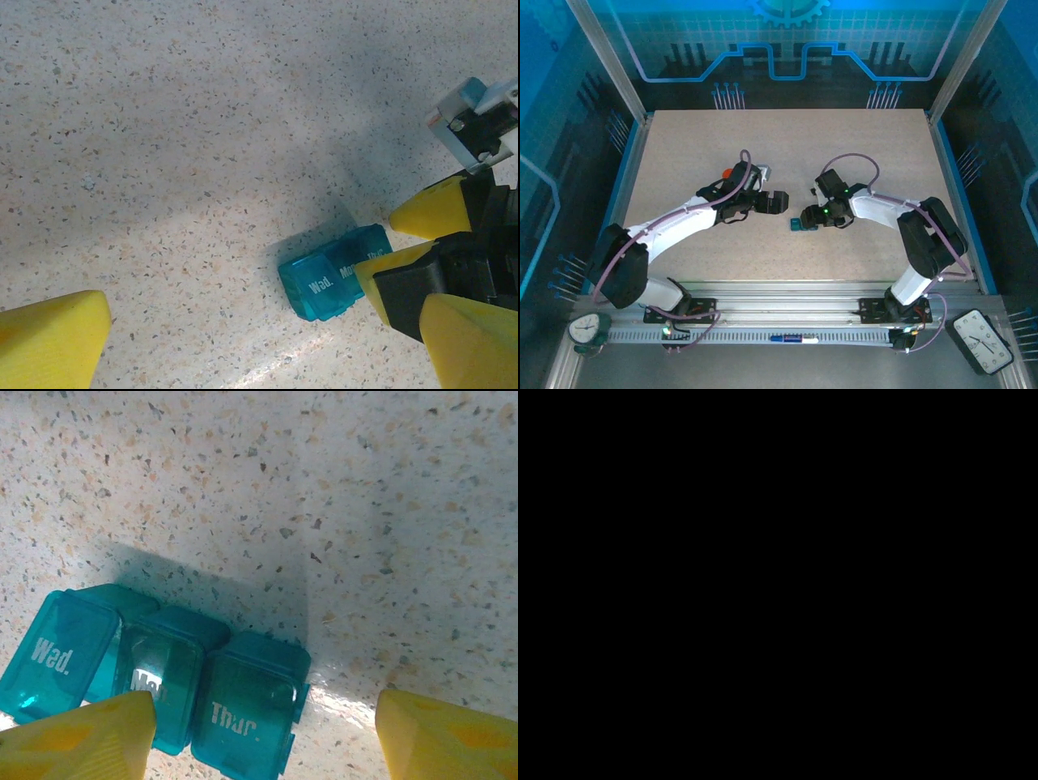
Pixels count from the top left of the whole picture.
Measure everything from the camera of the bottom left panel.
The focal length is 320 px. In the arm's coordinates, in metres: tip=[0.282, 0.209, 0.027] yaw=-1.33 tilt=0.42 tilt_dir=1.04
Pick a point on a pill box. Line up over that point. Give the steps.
Pill box: pixel (161, 658)
Spot straight below the gripper: (265, 706)
Offset right in the image ≈ -0.030 m
Offset up in the image ≈ 0.013 m
Image right, in the arm's axes = (cos(yaw), sin(yaw)) = (cos(-1.33), sin(-1.33)) = (0.238, -0.971)
Image up, in the arm's axes = (-sin(yaw), cos(yaw)) = (0.971, 0.238)
Move = offset right × image right + offset up × image up = -0.030 × (0.238, -0.971) + 0.013 × (0.971, 0.238) = (0.005, 0.032) m
New position = tip + move = (0.282, 0.209) + (0.005, 0.032) = (0.287, 0.241) m
Distance to move = √(0.005² + 0.032²) = 0.032 m
Already lined up (within 0.02 m)? 0.032 ≥ 0.02, so no
